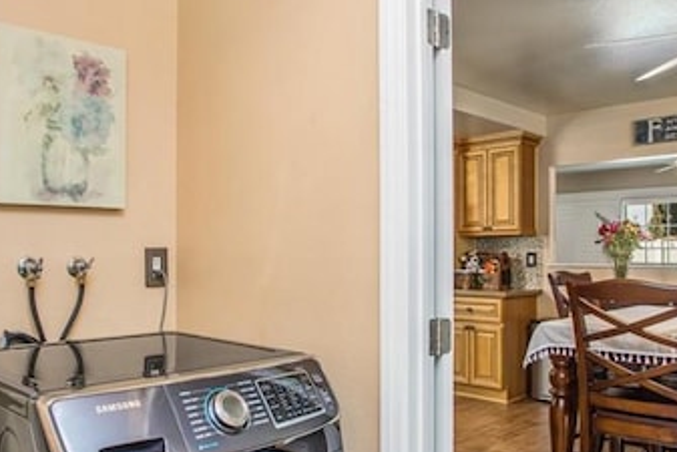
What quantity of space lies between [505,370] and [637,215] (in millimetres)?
1779

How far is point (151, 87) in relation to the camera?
210 cm

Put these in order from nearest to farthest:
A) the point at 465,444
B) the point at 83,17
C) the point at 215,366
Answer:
the point at 215,366, the point at 83,17, the point at 465,444

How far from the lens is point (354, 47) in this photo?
1.59 metres

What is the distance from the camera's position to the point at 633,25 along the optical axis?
3.60 meters

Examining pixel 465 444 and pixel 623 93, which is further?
pixel 623 93

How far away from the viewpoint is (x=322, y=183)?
165cm

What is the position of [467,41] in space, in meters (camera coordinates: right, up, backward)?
(0.77, 1.11, -3.86)

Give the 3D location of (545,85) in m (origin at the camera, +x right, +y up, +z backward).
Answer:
(1.56, 1.05, -4.81)

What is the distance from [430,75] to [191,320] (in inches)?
44.2

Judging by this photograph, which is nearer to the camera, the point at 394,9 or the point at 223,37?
the point at 394,9

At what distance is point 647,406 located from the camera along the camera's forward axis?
2.33m

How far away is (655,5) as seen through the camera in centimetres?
334

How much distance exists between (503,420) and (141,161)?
11.4 feet

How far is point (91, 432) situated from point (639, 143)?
17.2 feet

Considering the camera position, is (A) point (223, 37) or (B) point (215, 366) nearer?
(B) point (215, 366)

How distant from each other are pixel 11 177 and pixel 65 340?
0.51 metres

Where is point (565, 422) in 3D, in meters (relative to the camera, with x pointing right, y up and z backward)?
(0.97, -0.85, -2.63)

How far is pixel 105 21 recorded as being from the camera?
1982 millimetres

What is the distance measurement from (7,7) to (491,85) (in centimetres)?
375

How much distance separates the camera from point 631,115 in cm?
529

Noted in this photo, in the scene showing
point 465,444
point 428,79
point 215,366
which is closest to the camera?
point 215,366

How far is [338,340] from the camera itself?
158cm
